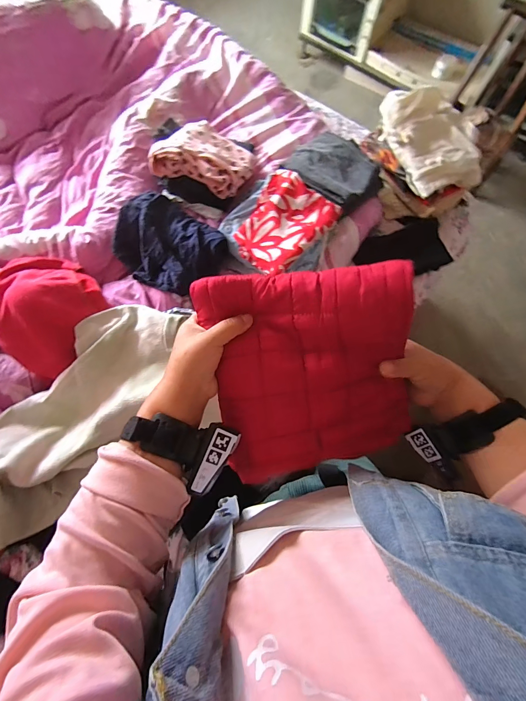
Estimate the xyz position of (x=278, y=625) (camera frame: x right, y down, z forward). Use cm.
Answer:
(0.9, 16.4, 18.7)

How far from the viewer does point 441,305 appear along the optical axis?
1.408 metres

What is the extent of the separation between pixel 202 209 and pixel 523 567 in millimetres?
871

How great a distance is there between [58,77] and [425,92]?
38.22 inches

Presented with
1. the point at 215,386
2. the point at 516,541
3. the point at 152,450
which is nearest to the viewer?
the point at 516,541

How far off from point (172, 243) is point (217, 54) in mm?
674

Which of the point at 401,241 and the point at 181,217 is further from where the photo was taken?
the point at 401,241

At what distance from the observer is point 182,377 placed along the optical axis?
12.09 inches

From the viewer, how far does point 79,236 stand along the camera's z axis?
2.331 ft

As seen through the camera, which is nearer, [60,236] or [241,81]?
[60,236]

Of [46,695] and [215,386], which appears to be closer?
[46,695]

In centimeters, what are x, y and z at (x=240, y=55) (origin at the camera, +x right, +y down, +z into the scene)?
(-6.7, -87.0, 92.8)

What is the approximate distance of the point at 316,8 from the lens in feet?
5.487

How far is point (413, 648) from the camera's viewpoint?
170 millimetres

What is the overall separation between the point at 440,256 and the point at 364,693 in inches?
36.03

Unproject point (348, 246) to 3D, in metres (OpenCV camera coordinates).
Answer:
(0.214, -0.260, 0.787)

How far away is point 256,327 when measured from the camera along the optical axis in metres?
0.343

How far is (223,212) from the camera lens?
0.826 m

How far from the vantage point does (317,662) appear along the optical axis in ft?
0.557

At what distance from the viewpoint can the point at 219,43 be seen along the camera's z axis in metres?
0.947

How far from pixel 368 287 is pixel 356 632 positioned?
9.92 inches

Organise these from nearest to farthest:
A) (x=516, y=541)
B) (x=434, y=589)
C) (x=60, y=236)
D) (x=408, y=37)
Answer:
(x=434, y=589)
(x=516, y=541)
(x=60, y=236)
(x=408, y=37)

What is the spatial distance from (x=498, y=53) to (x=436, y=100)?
1138mm
